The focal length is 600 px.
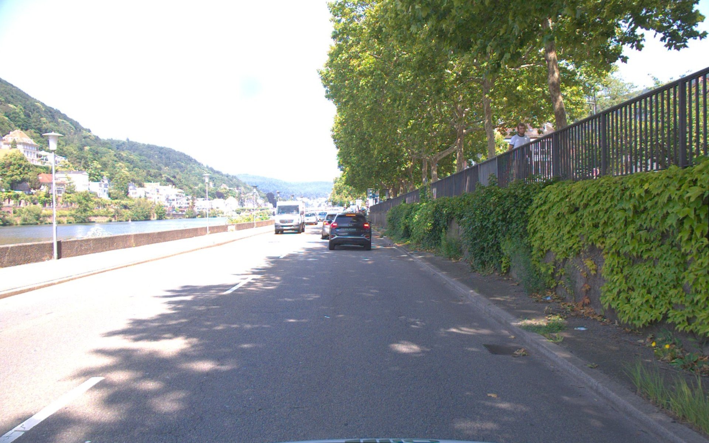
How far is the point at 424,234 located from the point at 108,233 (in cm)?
1514

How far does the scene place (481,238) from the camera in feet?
43.0

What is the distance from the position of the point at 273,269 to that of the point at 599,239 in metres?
9.88

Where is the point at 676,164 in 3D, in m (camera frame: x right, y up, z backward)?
(3.29, 0.53, -6.20)

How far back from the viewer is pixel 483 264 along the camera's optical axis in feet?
45.1

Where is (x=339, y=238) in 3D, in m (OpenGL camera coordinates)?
(-0.84, -0.80, -24.33)

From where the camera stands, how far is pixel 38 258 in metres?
18.8

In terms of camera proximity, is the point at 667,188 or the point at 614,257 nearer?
the point at 667,188

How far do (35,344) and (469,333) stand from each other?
545cm

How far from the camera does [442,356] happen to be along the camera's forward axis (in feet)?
21.5

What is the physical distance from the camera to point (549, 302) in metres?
9.30

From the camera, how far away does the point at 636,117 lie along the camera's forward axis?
7605mm

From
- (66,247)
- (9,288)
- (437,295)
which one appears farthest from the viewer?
(66,247)

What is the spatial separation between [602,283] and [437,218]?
12.7 meters

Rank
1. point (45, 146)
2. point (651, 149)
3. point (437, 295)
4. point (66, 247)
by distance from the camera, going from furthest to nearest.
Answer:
point (66, 247), point (45, 146), point (437, 295), point (651, 149)

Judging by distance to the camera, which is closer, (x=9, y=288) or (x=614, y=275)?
(x=614, y=275)

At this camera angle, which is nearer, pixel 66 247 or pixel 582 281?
pixel 582 281

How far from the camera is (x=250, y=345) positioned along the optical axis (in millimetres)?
6901

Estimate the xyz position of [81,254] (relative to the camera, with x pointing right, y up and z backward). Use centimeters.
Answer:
(-1019, -127, -2178)

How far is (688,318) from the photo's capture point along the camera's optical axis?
6.04 meters

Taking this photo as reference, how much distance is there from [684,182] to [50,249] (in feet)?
62.4

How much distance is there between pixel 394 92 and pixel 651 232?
2374 cm

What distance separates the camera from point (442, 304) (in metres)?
10.3
